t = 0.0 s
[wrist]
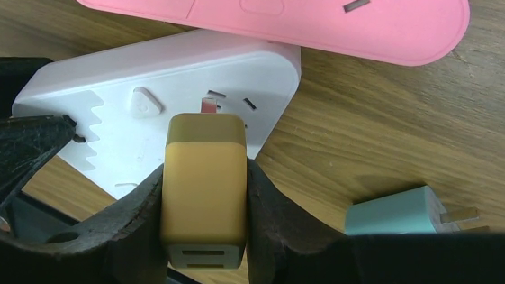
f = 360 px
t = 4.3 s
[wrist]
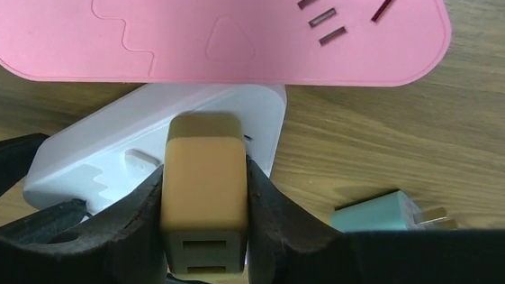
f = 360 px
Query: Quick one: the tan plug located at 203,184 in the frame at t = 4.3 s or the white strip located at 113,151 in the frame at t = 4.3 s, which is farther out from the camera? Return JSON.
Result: {"answer": "white strip"}
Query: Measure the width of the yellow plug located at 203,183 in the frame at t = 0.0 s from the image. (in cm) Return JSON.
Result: {"answer_cm": 2.6}
